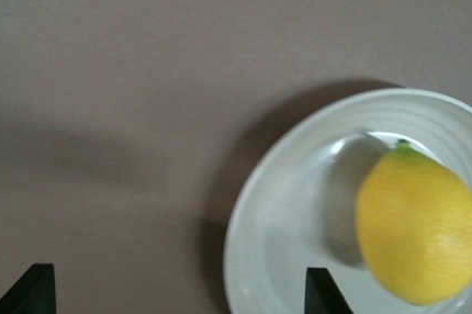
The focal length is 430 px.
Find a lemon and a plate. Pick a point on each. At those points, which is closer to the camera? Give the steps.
Lemon: at (419, 225), depth ≈ 20.5 cm
Plate: at (290, 225), depth ≈ 25.8 cm
Depths: 20.5 < 25.8
Closer: lemon
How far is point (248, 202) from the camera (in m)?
0.236
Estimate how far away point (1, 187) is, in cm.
23.7
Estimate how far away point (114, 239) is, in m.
0.252
